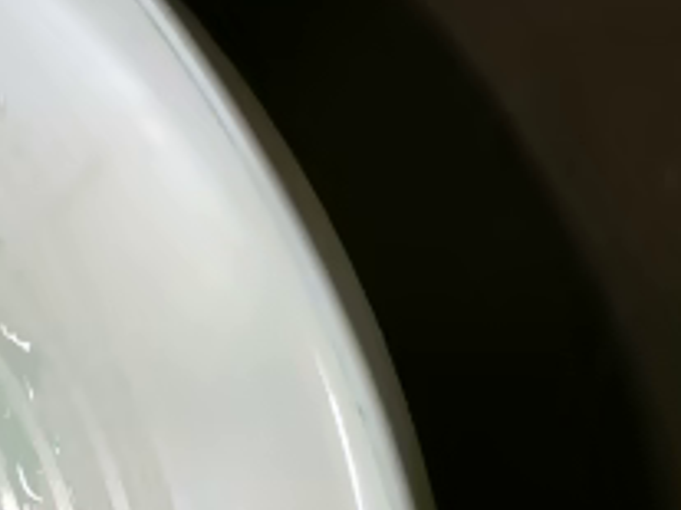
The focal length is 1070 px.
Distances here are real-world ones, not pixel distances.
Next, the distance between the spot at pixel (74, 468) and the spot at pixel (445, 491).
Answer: The spot at pixel (445, 491) lies at a distance from the spot at pixel (74, 468) of about 3.9cm.
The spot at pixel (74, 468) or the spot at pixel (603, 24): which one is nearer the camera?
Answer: Of the spot at pixel (603, 24) and the spot at pixel (74, 468), the one nearer the lens is the spot at pixel (603, 24).
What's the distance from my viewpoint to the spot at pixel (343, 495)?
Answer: Seen from the camera, the spot at pixel (343, 495) lies at a depth of 9.7cm.
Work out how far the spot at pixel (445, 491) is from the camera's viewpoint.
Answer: The spot at pixel (445, 491) has a depth from the camera of 9.9cm.
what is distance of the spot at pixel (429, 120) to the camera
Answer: The photo places the spot at pixel (429, 120) at a depth of 9.3cm.
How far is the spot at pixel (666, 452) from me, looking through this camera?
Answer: The camera is separated from the spot at pixel (666, 452) by 8.9cm.
